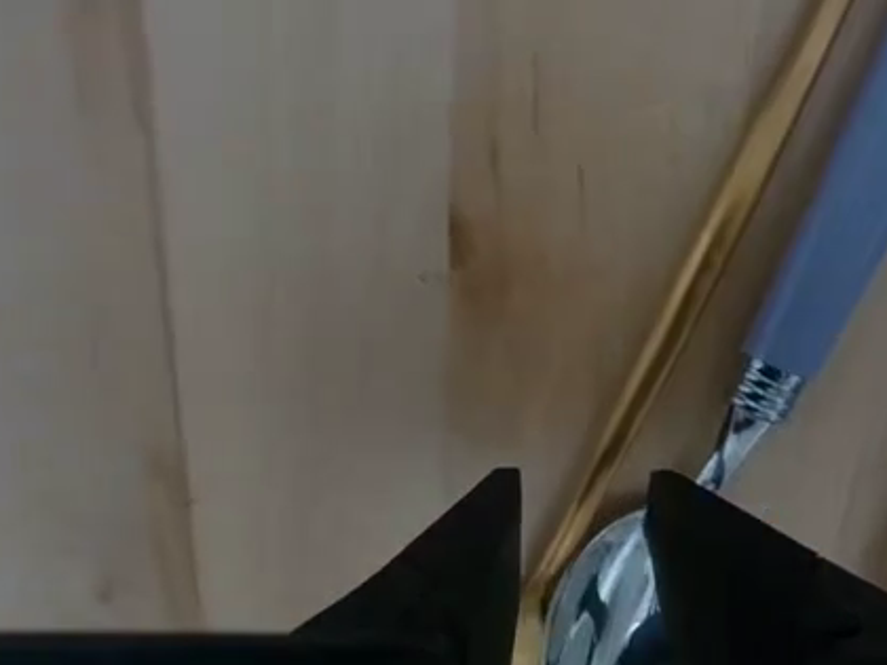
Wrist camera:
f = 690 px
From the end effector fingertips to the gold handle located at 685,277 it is 4.0 cm.
